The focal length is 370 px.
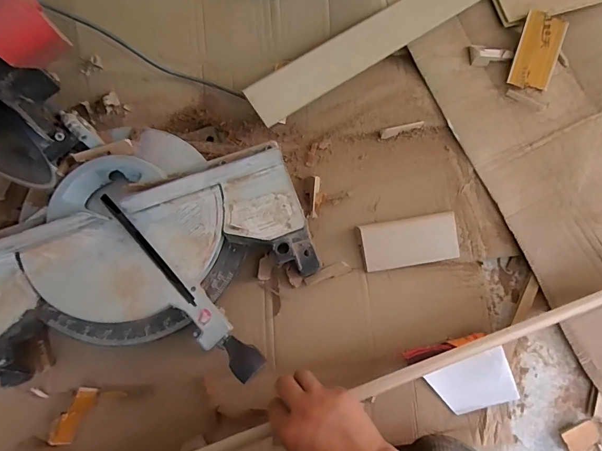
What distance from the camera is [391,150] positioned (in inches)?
22.20

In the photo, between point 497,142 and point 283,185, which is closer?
point 283,185

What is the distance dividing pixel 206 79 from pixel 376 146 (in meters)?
0.282

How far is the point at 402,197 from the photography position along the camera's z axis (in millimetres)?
548

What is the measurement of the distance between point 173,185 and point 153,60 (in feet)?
0.761

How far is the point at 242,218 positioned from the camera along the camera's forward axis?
47.9 centimetres

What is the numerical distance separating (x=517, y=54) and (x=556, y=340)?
1.403 feet

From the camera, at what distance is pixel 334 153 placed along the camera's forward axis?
0.571 meters

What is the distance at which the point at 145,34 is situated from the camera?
1.814 feet

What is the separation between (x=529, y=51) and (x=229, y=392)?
66.3 cm

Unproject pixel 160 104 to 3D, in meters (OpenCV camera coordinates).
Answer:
(-0.212, -0.184, 0.574)

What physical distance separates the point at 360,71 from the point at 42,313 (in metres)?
0.546

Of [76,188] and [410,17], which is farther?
[410,17]

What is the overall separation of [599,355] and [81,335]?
68.3cm

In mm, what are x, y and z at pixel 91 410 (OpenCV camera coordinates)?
(-274, 243, 500)

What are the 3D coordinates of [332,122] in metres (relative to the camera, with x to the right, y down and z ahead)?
(0.050, -0.160, 0.575)

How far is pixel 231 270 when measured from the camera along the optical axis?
49.5cm

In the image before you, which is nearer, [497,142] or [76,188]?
[76,188]

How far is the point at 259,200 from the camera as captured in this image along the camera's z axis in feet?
1.590

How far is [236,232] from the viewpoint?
1.564 ft

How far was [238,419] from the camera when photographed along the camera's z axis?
493mm
